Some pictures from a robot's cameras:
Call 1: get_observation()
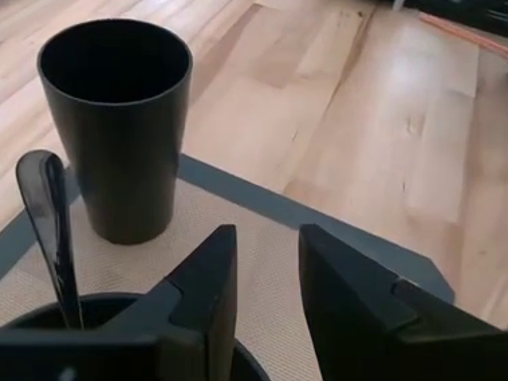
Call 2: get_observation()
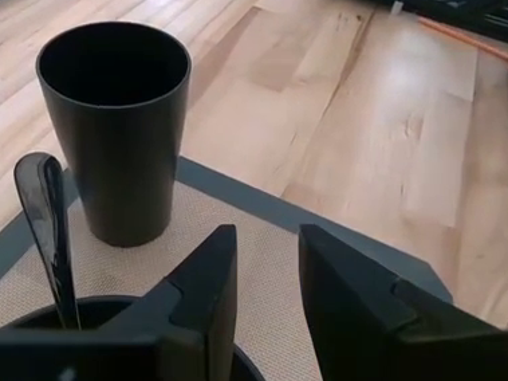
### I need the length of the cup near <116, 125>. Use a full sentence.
Based on the photo, the length of the cup near <116, 125> is estimated at 14.0 centimeters.

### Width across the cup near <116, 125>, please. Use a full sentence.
The physical width of the cup near <116, 125> comes out to 6.8 centimeters.

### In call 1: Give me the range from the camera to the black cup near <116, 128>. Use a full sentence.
Looking through the camera, the black cup near <116, 128> is about 21.0 centimeters away.

